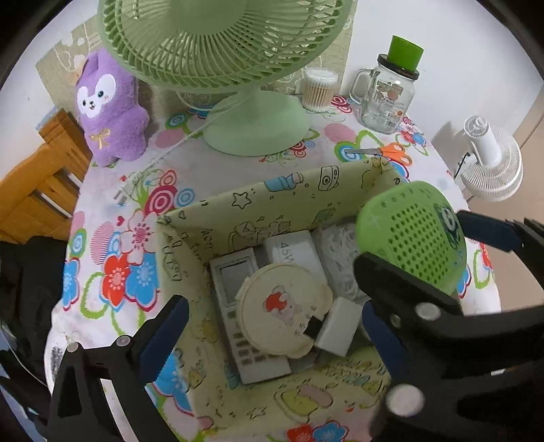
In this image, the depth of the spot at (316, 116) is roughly 32.2 cm.
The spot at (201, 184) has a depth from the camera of 26.0 cm.
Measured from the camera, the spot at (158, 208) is 24.6 cm away.
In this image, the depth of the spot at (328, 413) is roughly 8.2 cm.
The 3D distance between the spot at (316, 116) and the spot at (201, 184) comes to 23.4 cm.
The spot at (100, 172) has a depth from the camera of 27.8 cm.
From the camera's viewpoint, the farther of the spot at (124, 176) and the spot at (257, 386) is the spot at (124, 176).
